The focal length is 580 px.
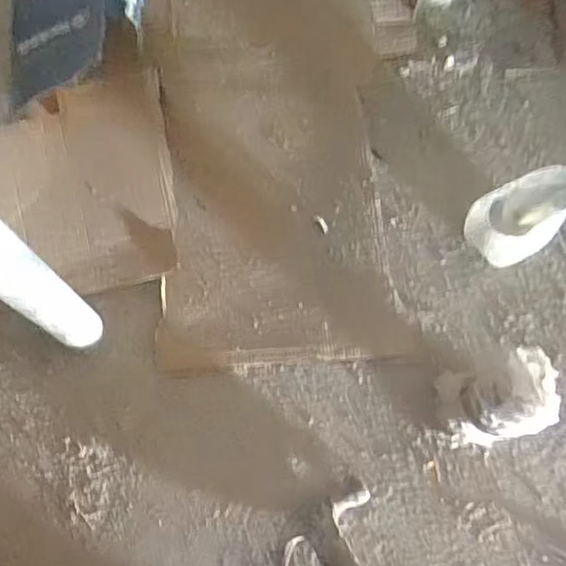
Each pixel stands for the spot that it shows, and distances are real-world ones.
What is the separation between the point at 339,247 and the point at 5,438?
0.428 m

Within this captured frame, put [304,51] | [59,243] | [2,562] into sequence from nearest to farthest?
[2,562] → [59,243] → [304,51]

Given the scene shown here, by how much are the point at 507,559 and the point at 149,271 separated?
48.9 centimetres

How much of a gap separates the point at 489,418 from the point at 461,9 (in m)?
0.522

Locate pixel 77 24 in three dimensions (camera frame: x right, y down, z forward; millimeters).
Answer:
(-233, -284, 682)

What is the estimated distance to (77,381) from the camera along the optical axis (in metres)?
0.618

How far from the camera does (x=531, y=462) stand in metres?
0.623

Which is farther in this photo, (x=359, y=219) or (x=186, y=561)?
(x=359, y=219)

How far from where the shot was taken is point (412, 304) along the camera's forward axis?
66.8 centimetres

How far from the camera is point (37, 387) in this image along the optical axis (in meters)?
0.616

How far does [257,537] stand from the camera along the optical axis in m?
0.581

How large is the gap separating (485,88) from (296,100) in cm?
22.8

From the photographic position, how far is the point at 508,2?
31.61 inches

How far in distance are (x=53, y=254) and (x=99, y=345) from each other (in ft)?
0.384

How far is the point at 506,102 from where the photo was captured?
2.505ft

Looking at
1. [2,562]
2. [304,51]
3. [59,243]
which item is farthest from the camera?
[304,51]

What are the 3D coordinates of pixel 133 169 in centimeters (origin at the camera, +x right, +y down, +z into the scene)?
(-17.1, -12.5, 67.0)

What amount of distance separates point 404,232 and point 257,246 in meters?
0.171

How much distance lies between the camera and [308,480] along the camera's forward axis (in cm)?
60.4

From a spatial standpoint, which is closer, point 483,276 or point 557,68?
point 483,276

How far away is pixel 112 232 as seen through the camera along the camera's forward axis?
0.660m

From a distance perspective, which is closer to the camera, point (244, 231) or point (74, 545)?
point (74, 545)

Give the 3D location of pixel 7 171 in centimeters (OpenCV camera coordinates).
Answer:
(-31.2, -12.4, 65.6)
